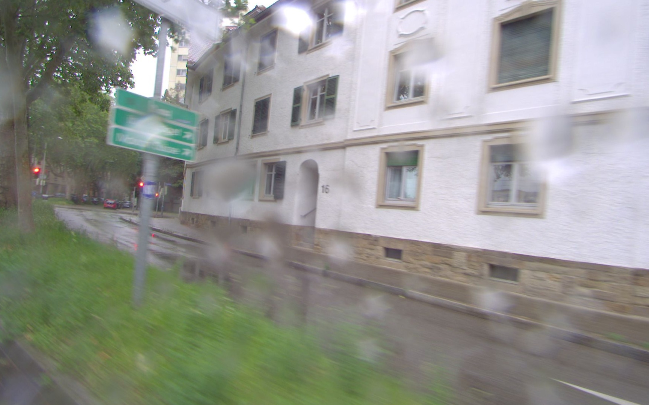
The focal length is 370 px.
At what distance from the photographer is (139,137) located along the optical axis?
407cm

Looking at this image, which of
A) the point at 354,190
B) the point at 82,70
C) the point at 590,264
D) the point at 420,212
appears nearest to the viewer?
the point at 82,70

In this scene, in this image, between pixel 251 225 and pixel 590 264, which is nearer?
pixel 590 264

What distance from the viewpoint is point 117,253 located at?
6.85 metres

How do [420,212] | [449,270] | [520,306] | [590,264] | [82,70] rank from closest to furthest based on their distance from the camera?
1. [82,70]
2. [520,306]
3. [590,264]
4. [449,270]
5. [420,212]

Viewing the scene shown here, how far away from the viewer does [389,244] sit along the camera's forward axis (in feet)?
36.5

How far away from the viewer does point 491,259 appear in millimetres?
9054

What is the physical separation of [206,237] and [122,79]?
12.7 meters

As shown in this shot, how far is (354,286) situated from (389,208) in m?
3.83

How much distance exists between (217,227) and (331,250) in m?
8.92

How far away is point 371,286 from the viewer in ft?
27.4

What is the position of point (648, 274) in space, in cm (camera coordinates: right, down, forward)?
(614, 132, 719)

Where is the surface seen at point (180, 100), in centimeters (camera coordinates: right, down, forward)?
(-172, -118, 443)

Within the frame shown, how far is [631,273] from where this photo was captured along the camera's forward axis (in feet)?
23.9

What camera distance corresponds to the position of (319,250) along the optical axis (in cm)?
1346

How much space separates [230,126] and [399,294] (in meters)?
14.7

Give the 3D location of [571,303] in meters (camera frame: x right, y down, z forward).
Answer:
(4.98, 1.98, 7.57)

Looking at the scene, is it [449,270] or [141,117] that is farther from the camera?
[449,270]

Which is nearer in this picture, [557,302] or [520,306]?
[520,306]

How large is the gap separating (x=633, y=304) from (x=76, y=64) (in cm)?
968

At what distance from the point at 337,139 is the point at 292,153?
259cm

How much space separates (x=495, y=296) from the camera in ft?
25.6

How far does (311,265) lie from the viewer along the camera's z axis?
9.97 meters
